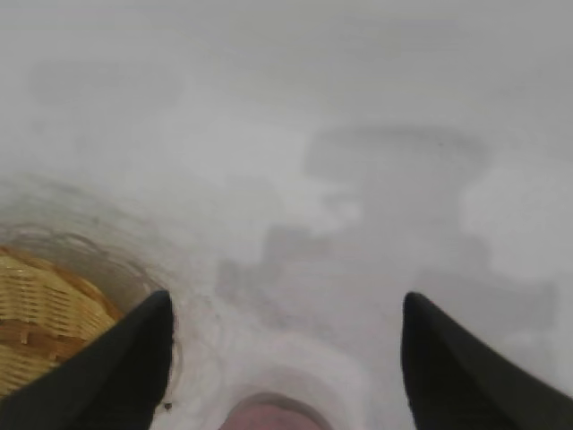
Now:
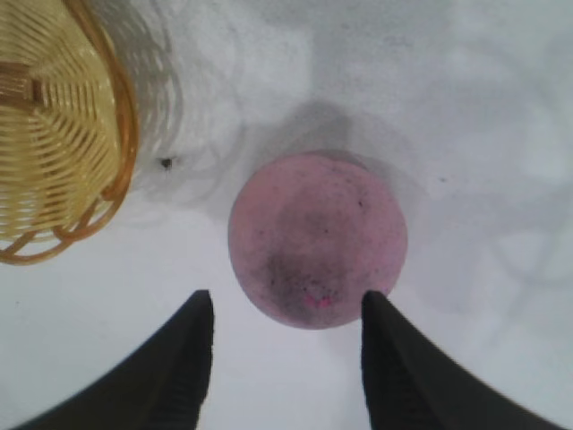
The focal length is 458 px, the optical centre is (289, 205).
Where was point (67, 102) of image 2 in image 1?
hidden
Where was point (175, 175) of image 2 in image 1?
[173, 415]
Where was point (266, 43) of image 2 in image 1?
[239, 324]
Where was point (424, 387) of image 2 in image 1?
on the gripper
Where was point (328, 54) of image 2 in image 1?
[279, 332]
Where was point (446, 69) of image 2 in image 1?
[356, 344]
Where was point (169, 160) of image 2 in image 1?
[170, 404]
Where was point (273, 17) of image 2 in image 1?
[244, 308]
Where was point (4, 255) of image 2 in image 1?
out of view
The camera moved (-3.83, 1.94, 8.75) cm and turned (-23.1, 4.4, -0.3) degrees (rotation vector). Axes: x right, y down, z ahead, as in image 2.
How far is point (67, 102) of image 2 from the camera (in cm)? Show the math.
In image 1: hidden, so can't triangulate
Depth by eye ≈ 16.7 cm
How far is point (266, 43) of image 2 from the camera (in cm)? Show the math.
In image 1: (239, 324)
Lens distortion: small
With the camera's turn undone = (239, 324) rotated by (23.1, -4.4, 0.3) degrees = (204, 136)
Parallax in y = 136 − 43 = 93 px
Pixels from centre = 136 − 205 = -69 px
Depth = (focal length × move down − pixels from centre × move ahead) / parallax = (458 × 1.94 − (-69) × 8.75) / 93 = (888.52 − (-603.75)) / 93 = 1492.27 / 93 = 16.0 cm
